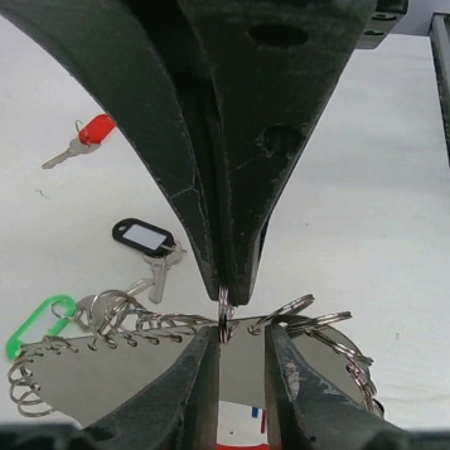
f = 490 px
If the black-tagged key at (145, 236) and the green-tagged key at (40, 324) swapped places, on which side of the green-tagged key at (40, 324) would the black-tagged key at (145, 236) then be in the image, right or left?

left

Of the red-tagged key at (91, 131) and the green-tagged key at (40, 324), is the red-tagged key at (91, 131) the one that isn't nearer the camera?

yes

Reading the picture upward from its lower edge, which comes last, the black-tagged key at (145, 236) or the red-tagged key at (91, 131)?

the red-tagged key

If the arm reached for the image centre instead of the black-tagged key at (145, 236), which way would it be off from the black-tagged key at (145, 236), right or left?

right

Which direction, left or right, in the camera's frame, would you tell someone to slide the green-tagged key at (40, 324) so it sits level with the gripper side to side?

right

